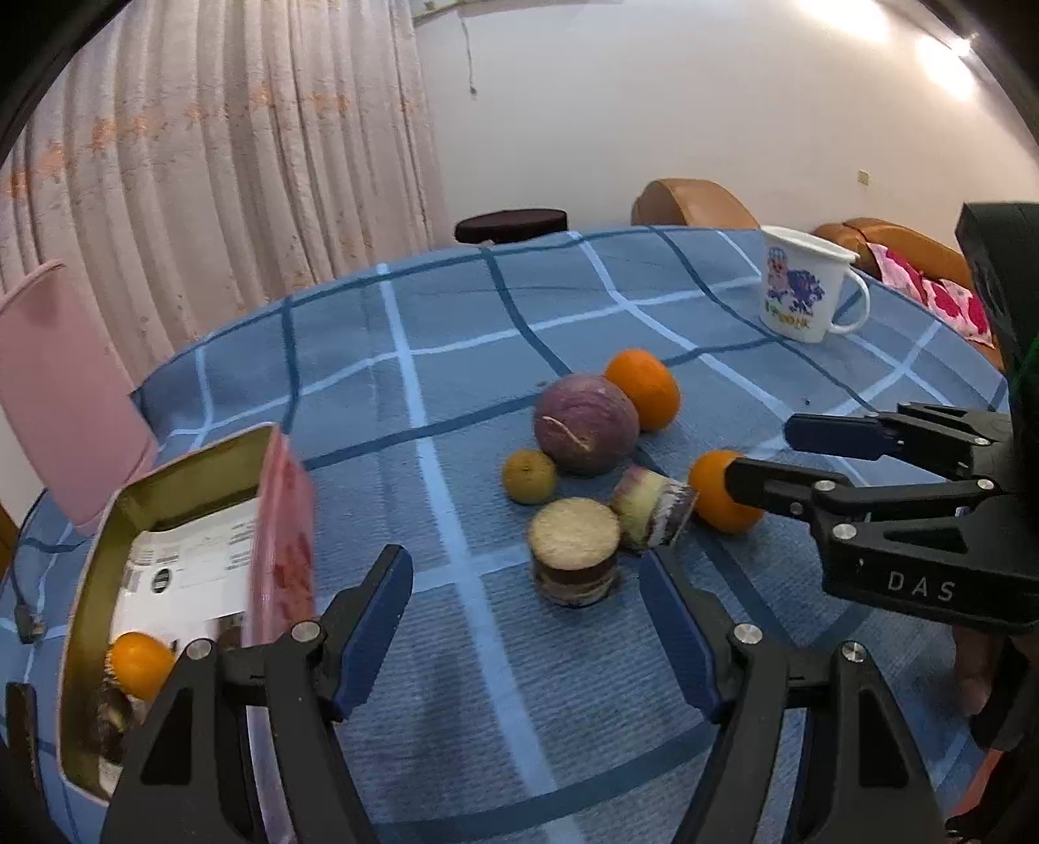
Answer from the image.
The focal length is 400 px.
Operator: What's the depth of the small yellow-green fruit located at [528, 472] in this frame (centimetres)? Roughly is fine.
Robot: Looks like 18cm.
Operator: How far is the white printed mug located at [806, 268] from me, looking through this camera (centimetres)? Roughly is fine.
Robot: The white printed mug located at [806, 268] sits about 26cm away.
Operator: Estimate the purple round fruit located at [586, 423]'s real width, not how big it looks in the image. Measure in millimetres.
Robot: Just about 47mm.
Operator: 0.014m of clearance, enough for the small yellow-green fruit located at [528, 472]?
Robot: no
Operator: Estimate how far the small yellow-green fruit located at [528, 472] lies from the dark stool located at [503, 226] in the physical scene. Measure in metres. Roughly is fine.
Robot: Somewhere around 1.95m.
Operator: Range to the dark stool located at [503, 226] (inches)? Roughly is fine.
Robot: That's 70in.
